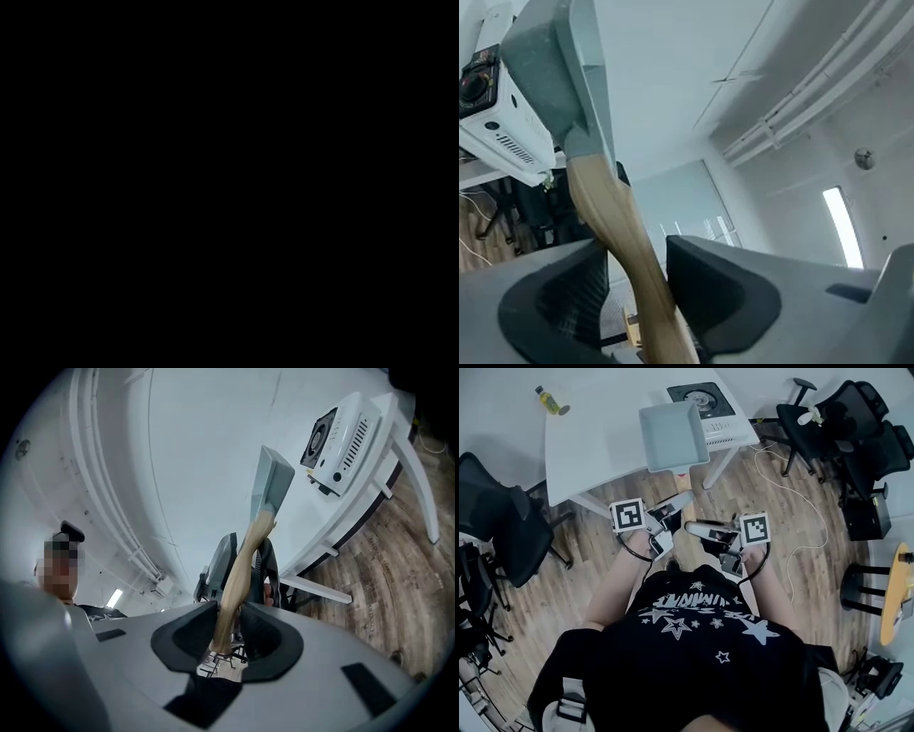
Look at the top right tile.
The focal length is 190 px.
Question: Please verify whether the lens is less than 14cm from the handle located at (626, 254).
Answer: Yes.

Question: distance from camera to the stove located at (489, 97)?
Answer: I'd say 14.6cm.

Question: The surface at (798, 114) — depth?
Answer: That's 194.1cm.

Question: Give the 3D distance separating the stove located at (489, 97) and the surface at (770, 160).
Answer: I'd say 346.2cm.

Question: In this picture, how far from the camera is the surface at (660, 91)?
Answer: The camera is 130.1cm from the surface at (660, 91).

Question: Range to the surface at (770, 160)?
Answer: The camera is 317.1cm from the surface at (770, 160).

